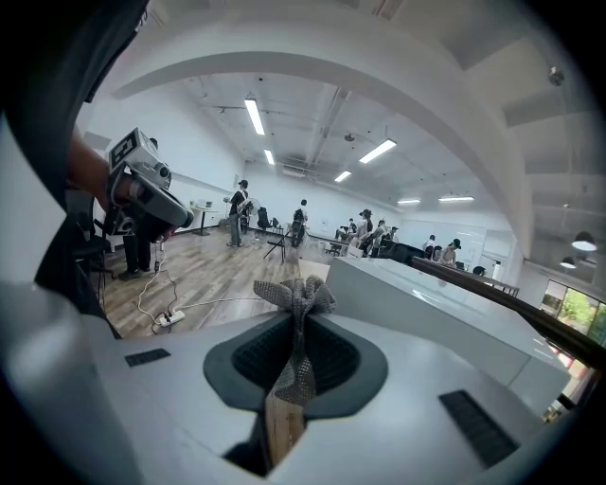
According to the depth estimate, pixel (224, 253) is 2.82 metres from the camera.
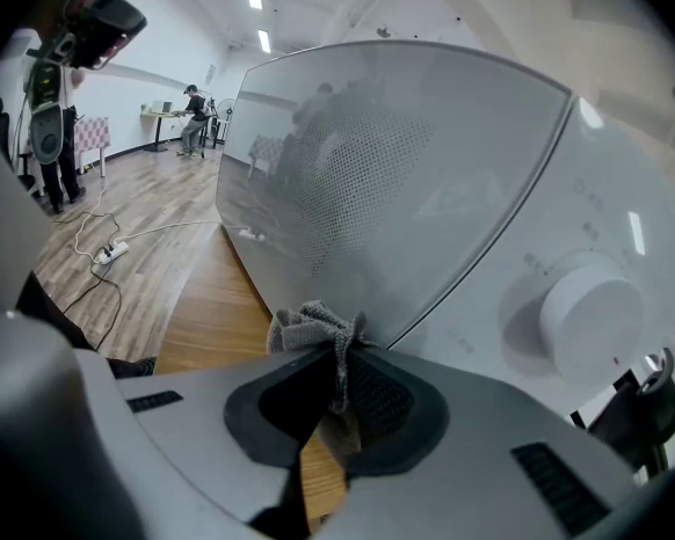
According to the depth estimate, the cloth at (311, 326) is 0.10 metres from the camera.
